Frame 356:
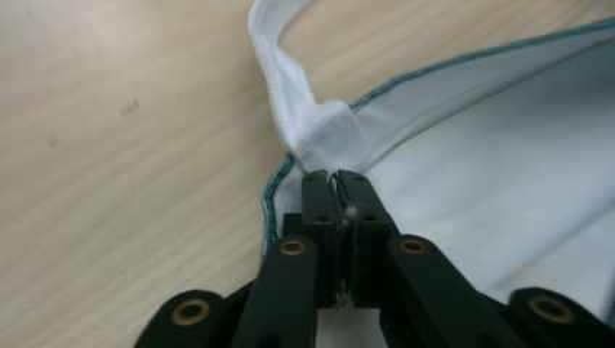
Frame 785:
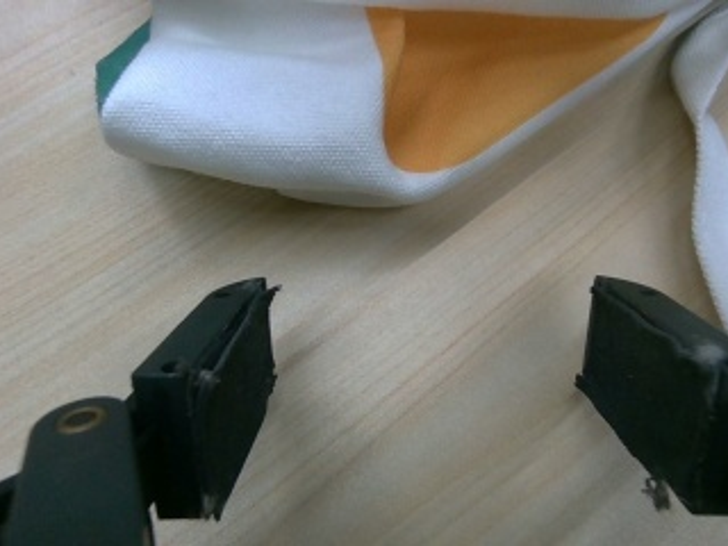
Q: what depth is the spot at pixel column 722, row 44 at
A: Around 5.2 inches.
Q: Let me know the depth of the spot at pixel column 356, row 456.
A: I'd say 4.1 inches.
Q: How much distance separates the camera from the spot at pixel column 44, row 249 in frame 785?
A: About 5.0 inches.
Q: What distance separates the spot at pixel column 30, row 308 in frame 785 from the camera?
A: I'd estimate 4.7 inches.
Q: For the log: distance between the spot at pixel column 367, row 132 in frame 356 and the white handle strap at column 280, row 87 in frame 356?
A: About 2.0 inches apart.
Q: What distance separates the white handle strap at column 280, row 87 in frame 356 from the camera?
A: Somewhere near 5.8 inches.
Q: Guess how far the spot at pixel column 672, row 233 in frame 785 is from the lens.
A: It's 4.8 inches away.
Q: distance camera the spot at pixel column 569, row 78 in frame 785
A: Roughly 4.6 inches.
